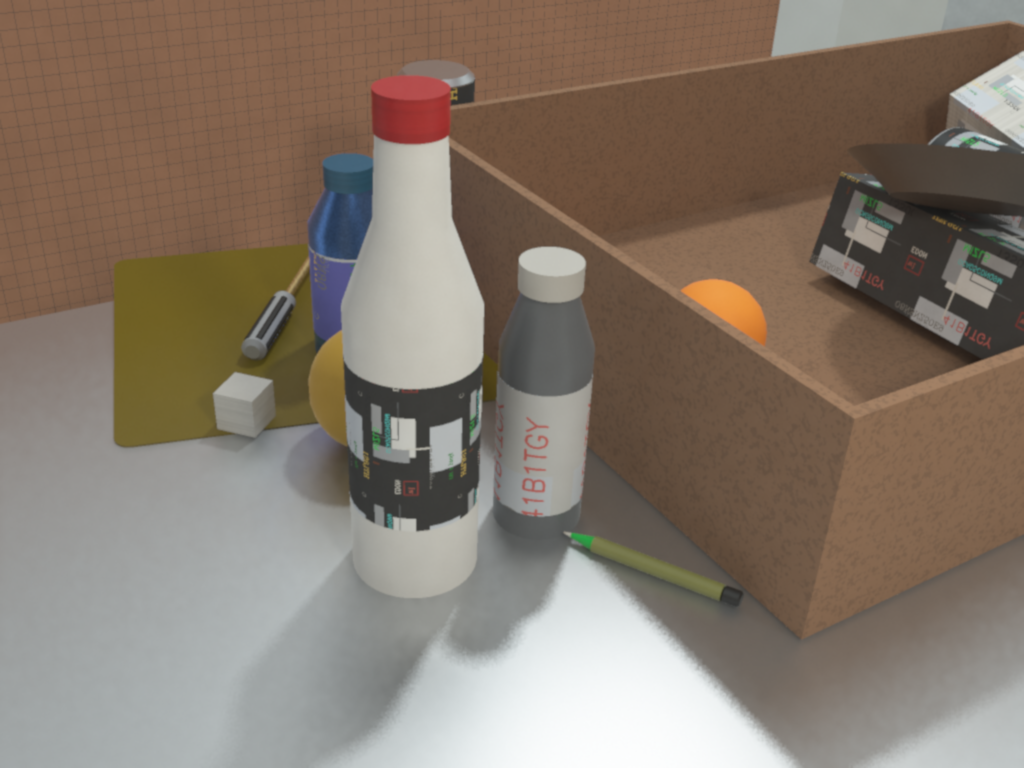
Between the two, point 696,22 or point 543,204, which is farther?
point 696,22

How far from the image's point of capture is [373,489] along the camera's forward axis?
1.627ft

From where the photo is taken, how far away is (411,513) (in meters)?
0.497

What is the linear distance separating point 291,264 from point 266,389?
20.3 cm

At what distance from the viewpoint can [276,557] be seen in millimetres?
544

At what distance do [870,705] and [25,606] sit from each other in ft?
1.229

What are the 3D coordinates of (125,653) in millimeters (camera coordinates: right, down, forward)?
(-167, 116, 488)

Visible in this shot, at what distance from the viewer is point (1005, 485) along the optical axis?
0.542 metres

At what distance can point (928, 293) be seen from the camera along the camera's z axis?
2.378 feet

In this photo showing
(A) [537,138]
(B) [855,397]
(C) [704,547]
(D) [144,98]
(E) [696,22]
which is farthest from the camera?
(E) [696,22]

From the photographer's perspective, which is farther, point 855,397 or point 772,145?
point 772,145

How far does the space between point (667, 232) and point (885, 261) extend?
0.181m

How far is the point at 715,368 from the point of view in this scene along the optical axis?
51.4cm

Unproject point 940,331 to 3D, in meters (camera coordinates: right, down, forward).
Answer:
(0.273, -0.033, 0.719)

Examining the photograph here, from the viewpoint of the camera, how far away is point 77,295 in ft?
3.526

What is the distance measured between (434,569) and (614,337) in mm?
153

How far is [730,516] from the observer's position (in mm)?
532
